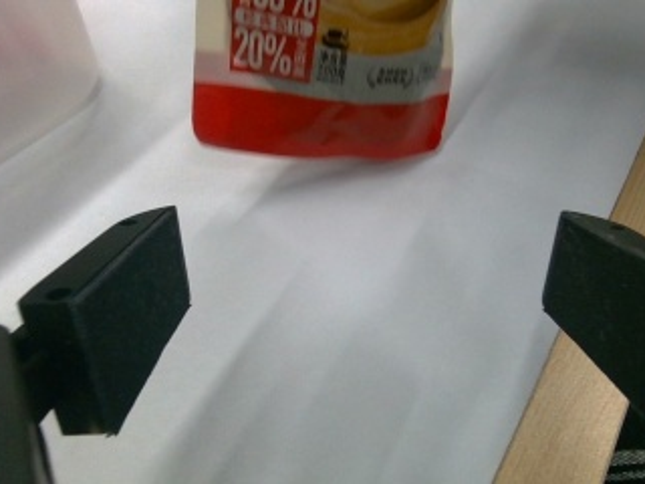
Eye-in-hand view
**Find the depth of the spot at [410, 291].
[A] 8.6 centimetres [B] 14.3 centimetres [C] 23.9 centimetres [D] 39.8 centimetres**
[B]

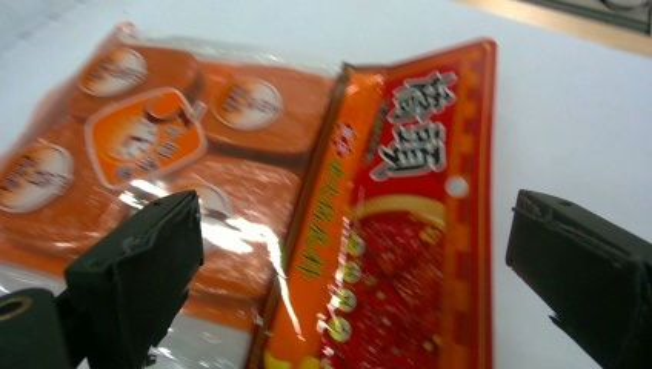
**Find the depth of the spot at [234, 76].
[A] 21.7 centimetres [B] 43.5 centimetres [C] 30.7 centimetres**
[A]

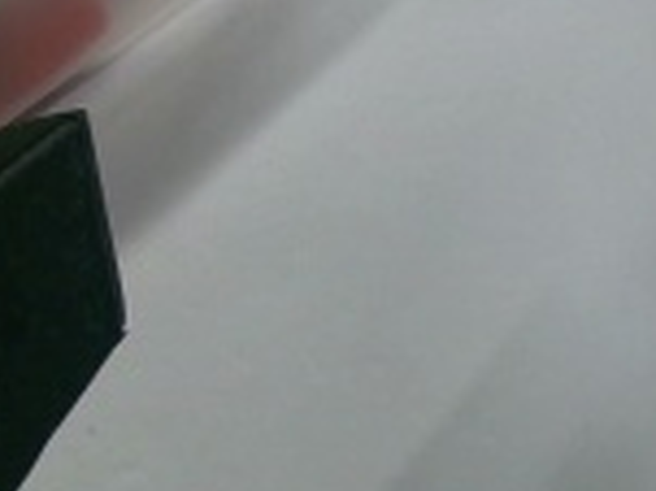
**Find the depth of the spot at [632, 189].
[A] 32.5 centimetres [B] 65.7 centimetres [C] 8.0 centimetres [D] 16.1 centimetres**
[D]

